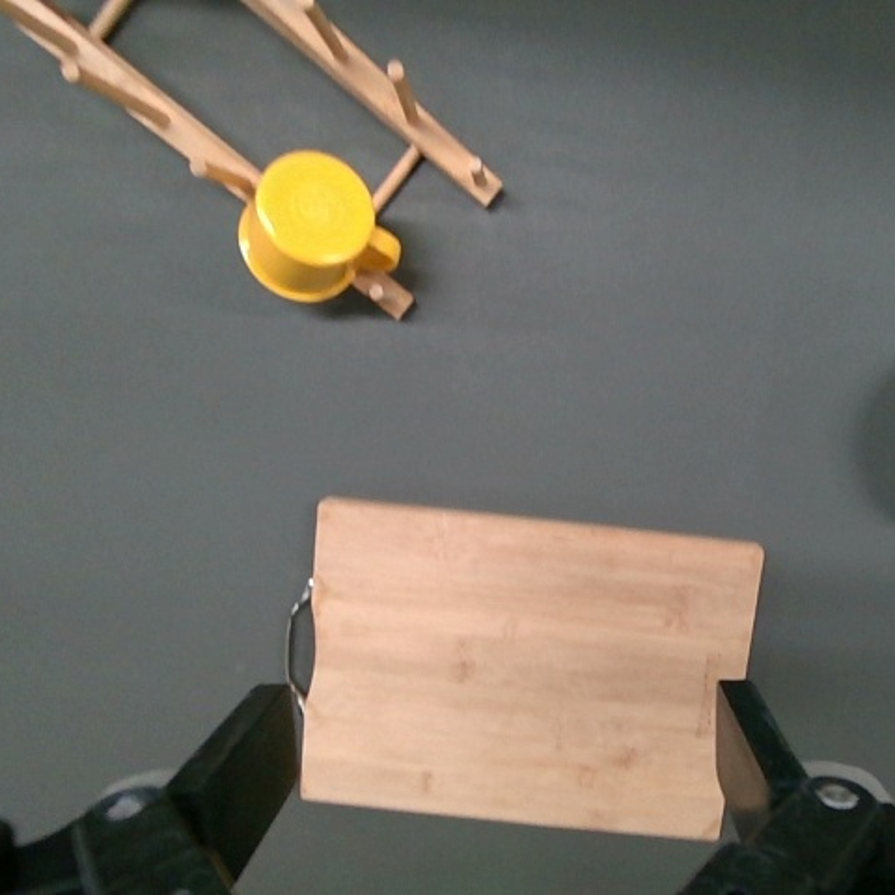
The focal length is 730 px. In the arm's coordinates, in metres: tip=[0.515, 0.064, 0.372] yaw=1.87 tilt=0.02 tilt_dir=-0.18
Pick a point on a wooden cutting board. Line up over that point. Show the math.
Wooden cutting board: at (521, 670)
Going straight down, the gripper lands at: (544, 487)
Offset right in the picture ≈ -0.020 m
Offset up in the picture ≈ -0.137 m
Picture right, in the arm's axes = (cos(yaw), sin(yaw)) = (cos(1.87), sin(1.87)) = (-0.295, 0.956)
Picture up, in the arm's axes = (-sin(yaw), cos(yaw)) = (-0.956, -0.295)
Move = offset right · picture right + offset up · picture up = -0.020 · (-0.295, 0.956) + (-0.137) · (-0.956, -0.295) = (0.137, 0.021) m
New position = tip + move = (0.515, 0.064) + (0.137, 0.021) = (0.652, 0.085) m
Distance to move = √(0.137² + 0.021²) = 0.139 m
Already lined up (within 0.02 m)? 0.139 ≥ 0.02, so no
